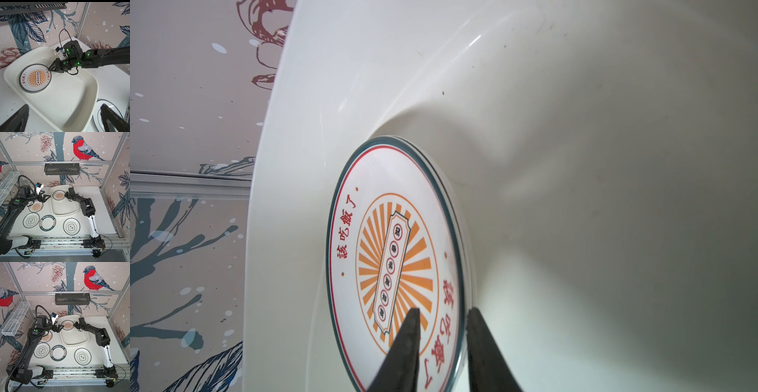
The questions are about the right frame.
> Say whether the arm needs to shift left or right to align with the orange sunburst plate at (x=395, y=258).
The orange sunburst plate at (x=395, y=258)? left.
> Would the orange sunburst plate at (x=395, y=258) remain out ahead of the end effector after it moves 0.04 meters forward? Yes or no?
Yes.
